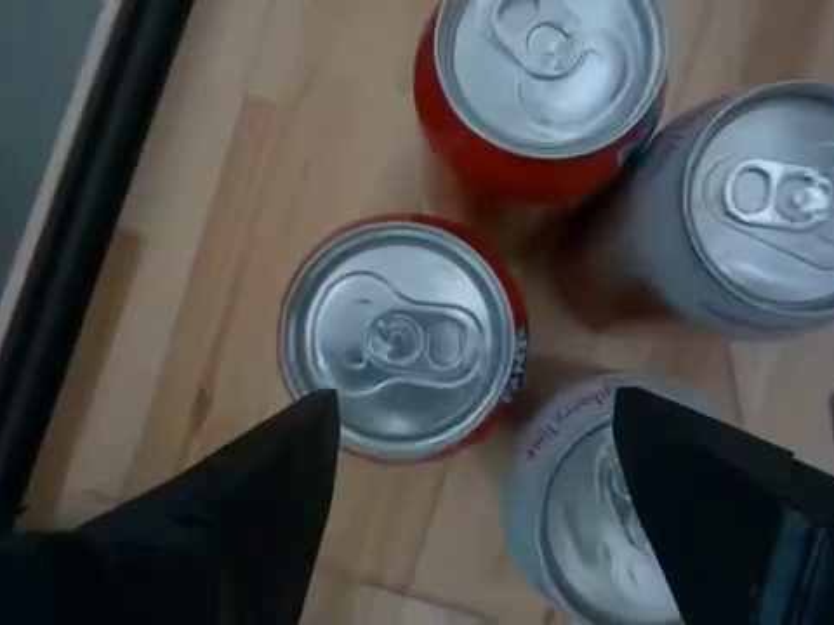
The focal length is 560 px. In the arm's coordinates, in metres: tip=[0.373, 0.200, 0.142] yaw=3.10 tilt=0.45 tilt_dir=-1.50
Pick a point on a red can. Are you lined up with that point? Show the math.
Red can: pixel (405, 335)
Where the gripper would land: (468, 409)
Gap right in the picture ≈ -0.014 m
Gap up in the picture ≈ 0.016 m
Picture right, in the arm's axes = (cos(yaw), sin(yaw)) = (cos(3.10), sin(3.10)) = (-0.999, 0.042)
Picture up, in the arm's axes = (-sin(yaw), cos(yaw)) = (-0.042, -0.999)
Move = gap right × picture right + gap up × picture up = -0.014 × (-0.999, 0.042) + 0.016 × (-0.042, -0.999) = (0.013, -0.017) m
Target = tip + move = (0.373, 0.200) + (0.013, -0.017) = (0.386, 0.183) m
Length of the move = √(0.013² + (-0.017)²) = 0.021 m
Lined up (within 0.02 m)? 0.021 ≥ 0.02, so no
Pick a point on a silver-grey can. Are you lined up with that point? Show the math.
Silver-grey can: pixel (608, 504)
Where the gripper would land: (468, 409)
Gap right in the picture ≈ 0.031 m
Gap up in the picture ≈ -0.021 m
Picture right, in the arm's axes = (cos(yaw), sin(yaw)) = (cos(3.10), sin(3.10)) = (-0.999, 0.042)
Picture up, in the arm's axes = (-sin(yaw), cos(yaw)) = (-0.042, -0.999)
Move = gap right × picture right + gap up × picture up = 0.031 × (-0.999, 0.042) + (-0.021) × (-0.042, -0.999) = (-0.030, 0.022) m
Target = tip + move = (0.373, 0.200) + (-0.030, 0.022) = (0.343, 0.222) m
Length of the move = √((-0.030)² + 0.022²) = 0.037 m
Lined up (within 0.02 m)? 0.037 ≥ 0.02, so no
